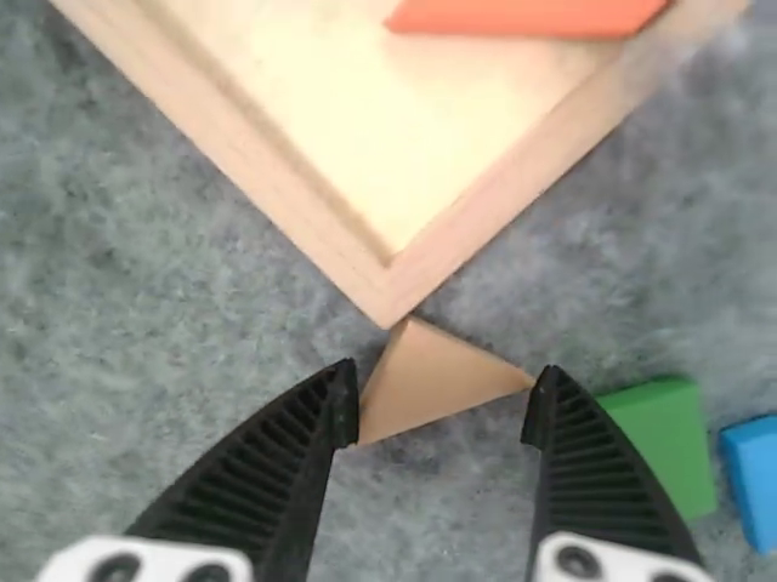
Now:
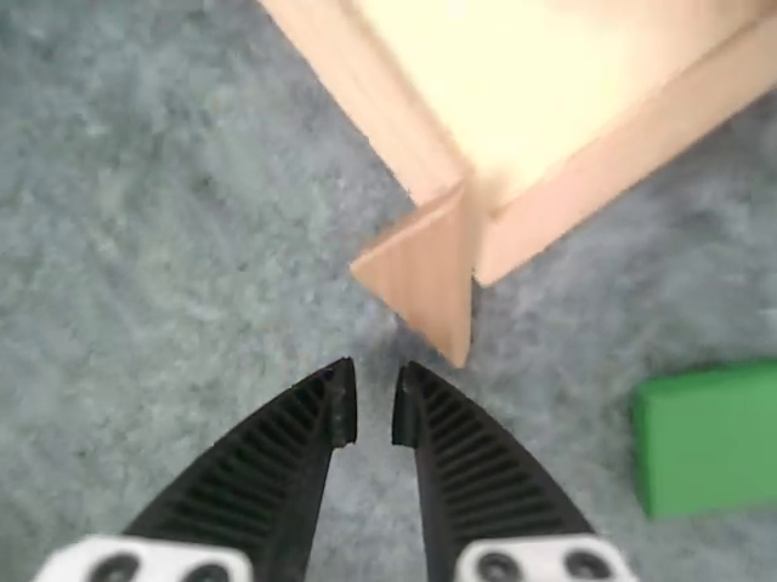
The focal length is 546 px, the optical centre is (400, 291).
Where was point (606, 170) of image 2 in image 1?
[479, 212]
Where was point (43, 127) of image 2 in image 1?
out of view
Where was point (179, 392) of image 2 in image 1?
[98, 467]
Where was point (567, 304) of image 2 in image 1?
[471, 340]
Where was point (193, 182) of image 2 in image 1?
[96, 256]
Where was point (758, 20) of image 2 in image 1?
[596, 69]
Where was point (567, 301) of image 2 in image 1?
[470, 337]
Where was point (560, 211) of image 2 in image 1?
[444, 253]
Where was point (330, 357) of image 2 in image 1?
[249, 415]
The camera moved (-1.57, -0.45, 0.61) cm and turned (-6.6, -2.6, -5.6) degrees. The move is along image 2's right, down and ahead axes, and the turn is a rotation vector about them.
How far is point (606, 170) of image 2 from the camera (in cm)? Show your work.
In image 1: (479, 212)
Lens distortion: small
Corrected for the turn = (479, 212) rotated by (6.6, 2.6, 5.6) degrees = (517, 155)
Shift in x = 517 - 606 = -89 px
Pixels from centre = 517 - 400 = 117 px
Depth = (focal length * move right - pixels from centre * move ahead) / shift = (546 * (-1.57) - 117 * 0.61) / (-89) = (-857.22 - 71.37) / (-89) = -928.59 / (-89) = 10.4 cm
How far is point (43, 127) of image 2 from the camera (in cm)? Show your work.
In image 1: out of view, so can't triangulate
Depth by eye ≈ 10.9 cm
